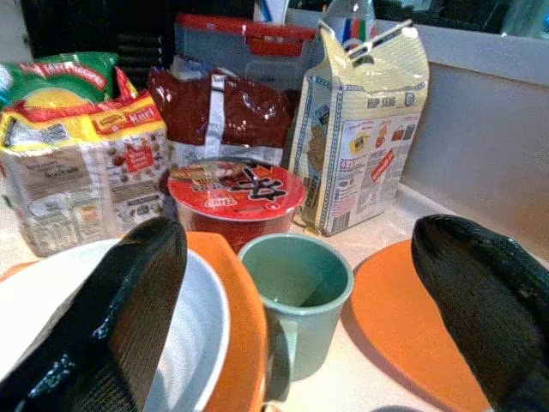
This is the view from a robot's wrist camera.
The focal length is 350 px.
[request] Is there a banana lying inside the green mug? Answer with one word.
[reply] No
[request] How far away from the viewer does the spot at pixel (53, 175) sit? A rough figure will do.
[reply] 307 millimeters
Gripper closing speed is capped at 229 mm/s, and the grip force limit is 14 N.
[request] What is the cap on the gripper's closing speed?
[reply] The gripper's closing speed is capped at 229 mm/s.
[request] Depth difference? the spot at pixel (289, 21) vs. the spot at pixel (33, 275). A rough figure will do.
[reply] 345 millimeters
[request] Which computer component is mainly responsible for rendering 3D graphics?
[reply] The graphics card (GPU)
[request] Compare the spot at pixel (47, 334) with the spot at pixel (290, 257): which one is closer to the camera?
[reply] the spot at pixel (47, 334)
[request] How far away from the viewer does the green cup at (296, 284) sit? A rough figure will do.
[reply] 297 millimeters
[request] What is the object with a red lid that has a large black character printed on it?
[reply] An instant noodle bowl
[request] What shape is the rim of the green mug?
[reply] The rim of the green mug is round.
